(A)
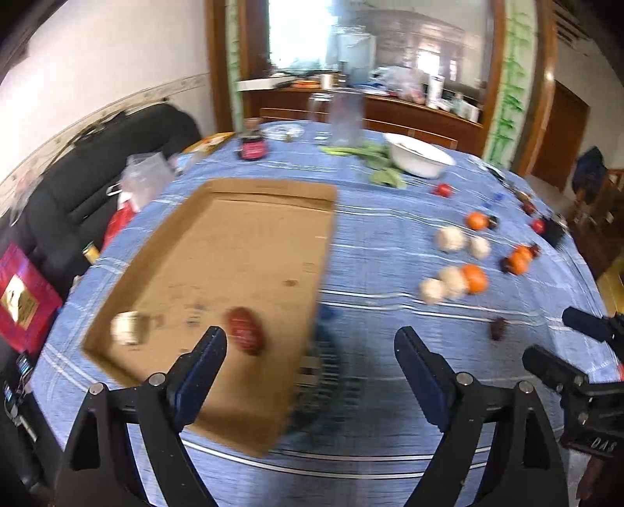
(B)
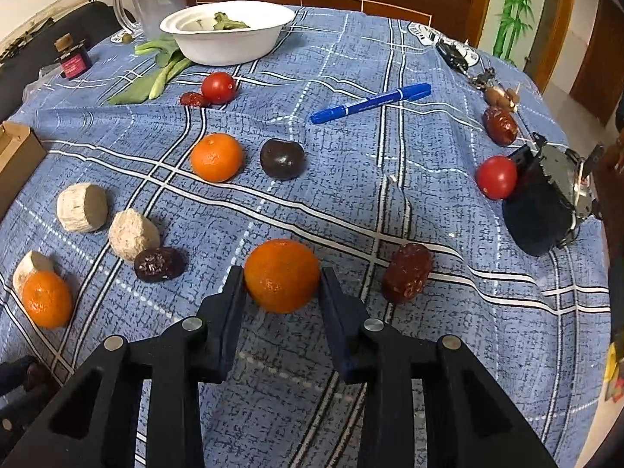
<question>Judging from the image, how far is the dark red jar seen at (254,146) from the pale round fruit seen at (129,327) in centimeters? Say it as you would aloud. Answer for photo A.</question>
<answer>forty-one centimetres</answer>
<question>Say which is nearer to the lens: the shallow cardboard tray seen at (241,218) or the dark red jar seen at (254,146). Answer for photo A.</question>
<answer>the shallow cardboard tray</answer>
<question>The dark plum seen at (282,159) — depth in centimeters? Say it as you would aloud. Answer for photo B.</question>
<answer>fifteen centimetres</answer>
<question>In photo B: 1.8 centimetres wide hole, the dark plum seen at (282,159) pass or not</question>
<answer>nope</answer>
